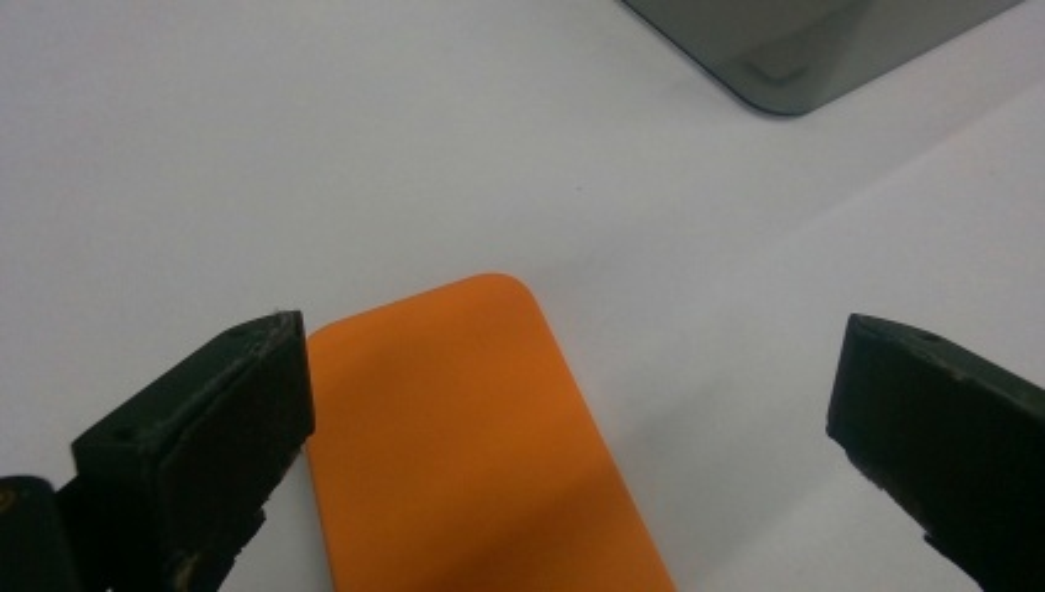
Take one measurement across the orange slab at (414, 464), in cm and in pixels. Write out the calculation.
Actual size ≈ 7.5 cm
Endpoints: (317, 484), (595, 429)
Apparent size = √((595 - 317)² + (484 - 429)²) = 283 px
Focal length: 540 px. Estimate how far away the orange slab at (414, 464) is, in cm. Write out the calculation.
Distance from the camera = focal length · actual size / apparent size = 540 · 7.5 / 283 = 14.3 cm
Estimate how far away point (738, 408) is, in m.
0.164
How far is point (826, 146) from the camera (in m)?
0.217
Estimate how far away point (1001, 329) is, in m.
0.178
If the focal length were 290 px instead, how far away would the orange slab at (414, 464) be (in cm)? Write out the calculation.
Distance from the camera = focal length · actual size / apparent size = 290 · 7.5 / 283 = 7.7 cm
